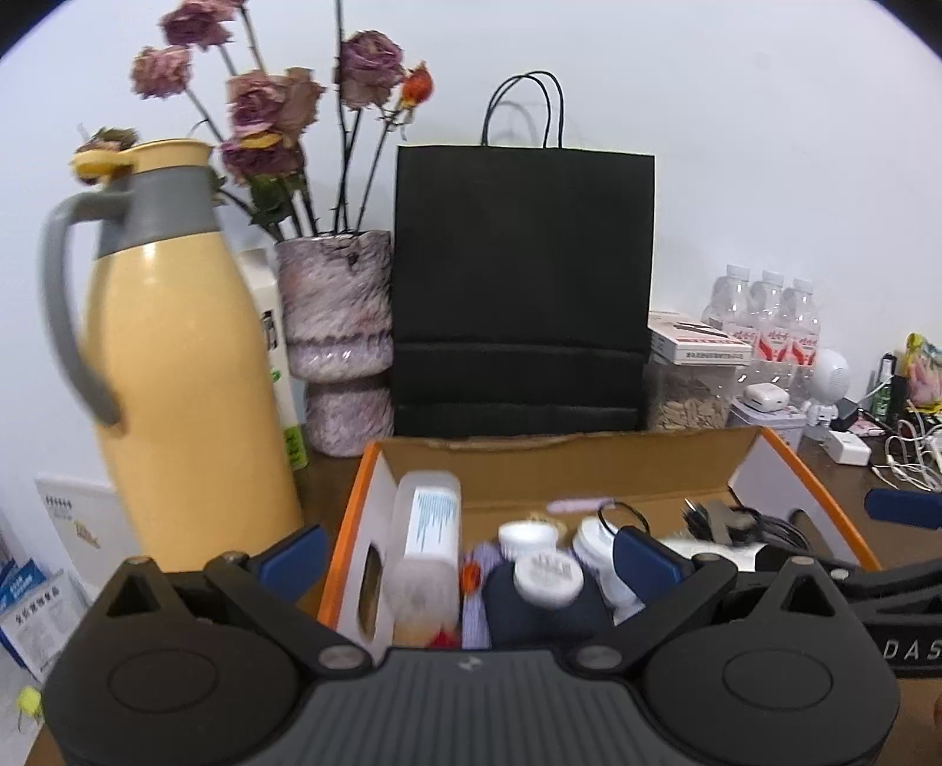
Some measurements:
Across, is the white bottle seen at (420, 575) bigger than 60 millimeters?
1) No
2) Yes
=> 1
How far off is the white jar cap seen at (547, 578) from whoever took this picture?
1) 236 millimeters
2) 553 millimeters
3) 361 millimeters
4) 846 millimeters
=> 1
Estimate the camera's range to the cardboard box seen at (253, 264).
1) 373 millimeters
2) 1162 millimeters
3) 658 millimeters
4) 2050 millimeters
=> 1
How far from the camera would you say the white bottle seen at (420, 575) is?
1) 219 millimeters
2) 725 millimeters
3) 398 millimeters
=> 1
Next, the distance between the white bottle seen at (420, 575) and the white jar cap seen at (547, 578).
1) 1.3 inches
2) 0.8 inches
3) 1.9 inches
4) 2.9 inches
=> 4
